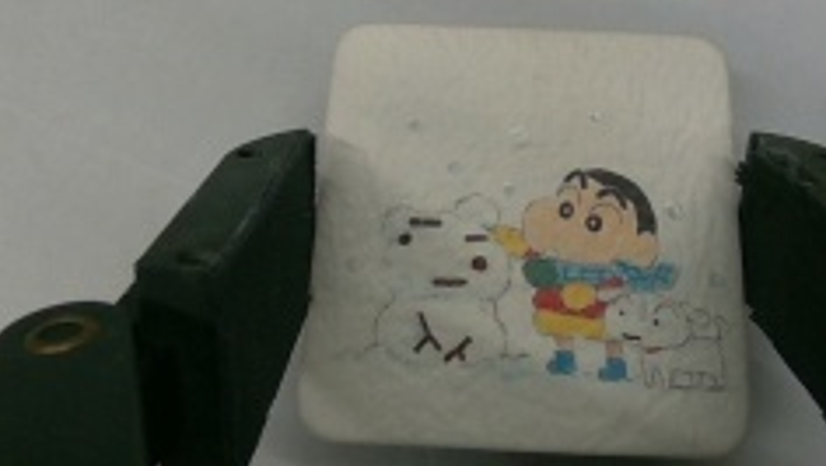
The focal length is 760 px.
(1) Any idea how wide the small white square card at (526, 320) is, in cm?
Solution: 5.1 cm
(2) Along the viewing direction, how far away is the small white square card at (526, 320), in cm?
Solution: 9.0 cm
